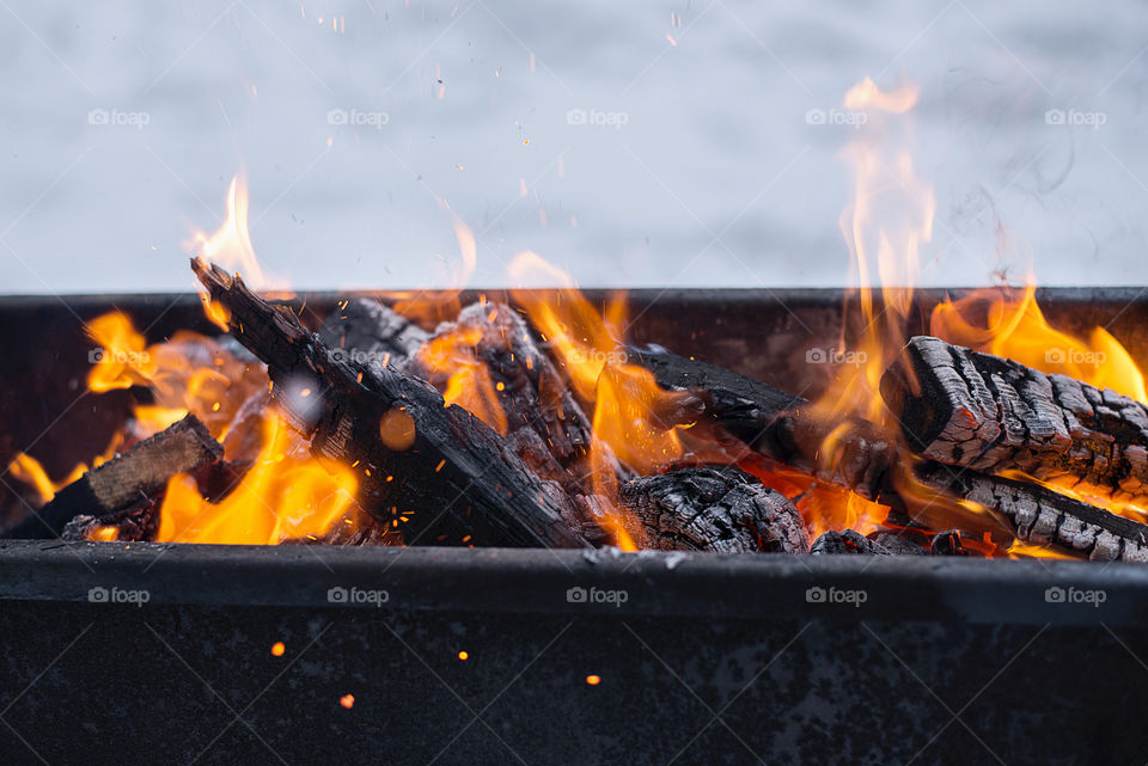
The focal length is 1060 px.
From the image, the width of the blackened log near (400,435) is estimated at 3 inches.
